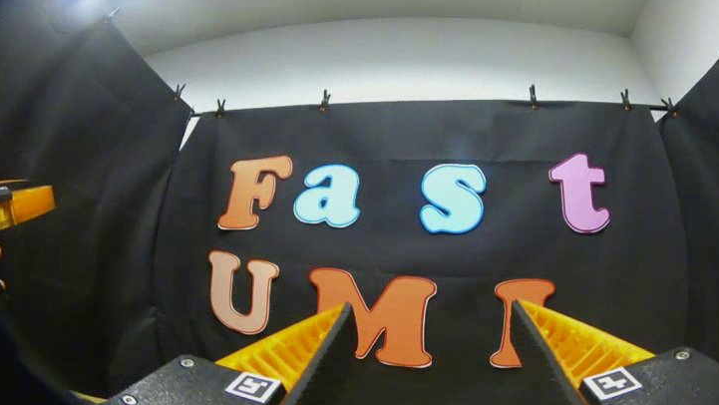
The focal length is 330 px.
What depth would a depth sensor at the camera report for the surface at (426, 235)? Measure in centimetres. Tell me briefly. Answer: Approximately 67.7 centimeters.
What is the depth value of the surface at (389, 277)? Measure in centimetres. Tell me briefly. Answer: About 66.1 centimeters from the camera.
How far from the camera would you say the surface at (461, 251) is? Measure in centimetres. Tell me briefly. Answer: I'd estimate 64.1 centimeters.
